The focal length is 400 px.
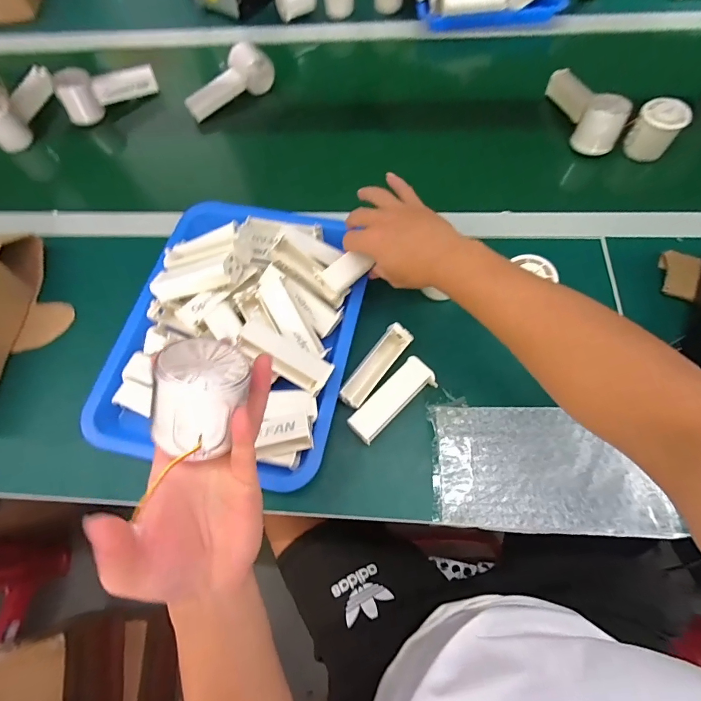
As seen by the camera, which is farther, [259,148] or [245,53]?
[259,148]

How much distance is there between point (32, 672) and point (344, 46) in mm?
1300

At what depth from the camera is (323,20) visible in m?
0.76

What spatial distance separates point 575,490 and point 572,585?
210 mm

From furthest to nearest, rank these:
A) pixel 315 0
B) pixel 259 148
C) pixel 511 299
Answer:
pixel 259 148, pixel 315 0, pixel 511 299

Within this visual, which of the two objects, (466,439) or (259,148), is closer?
(466,439)

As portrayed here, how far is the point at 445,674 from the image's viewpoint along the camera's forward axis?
1.099ft

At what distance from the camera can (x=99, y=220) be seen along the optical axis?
646 mm

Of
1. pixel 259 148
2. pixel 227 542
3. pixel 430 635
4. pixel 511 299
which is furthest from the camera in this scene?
pixel 259 148

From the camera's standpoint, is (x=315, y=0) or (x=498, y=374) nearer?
(x=498, y=374)

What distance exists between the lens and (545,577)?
1.796 ft

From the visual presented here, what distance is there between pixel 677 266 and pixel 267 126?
80.7 cm

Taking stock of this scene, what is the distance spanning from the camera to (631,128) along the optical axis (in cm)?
57.9

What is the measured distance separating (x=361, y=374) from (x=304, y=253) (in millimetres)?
157

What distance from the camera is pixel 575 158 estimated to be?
62.4cm

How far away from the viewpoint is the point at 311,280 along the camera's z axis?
470 millimetres

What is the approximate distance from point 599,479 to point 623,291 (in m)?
0.23

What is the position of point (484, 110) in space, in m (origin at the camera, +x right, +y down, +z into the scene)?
(0.245, -0.438, 0.732)

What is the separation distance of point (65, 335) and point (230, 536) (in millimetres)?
405

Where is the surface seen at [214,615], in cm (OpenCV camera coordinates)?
(-9.3, 18.1, 27.5)

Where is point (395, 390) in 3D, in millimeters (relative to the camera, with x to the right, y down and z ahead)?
(49, 44, 438)

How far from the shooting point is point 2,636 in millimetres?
898

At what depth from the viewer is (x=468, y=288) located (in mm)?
351
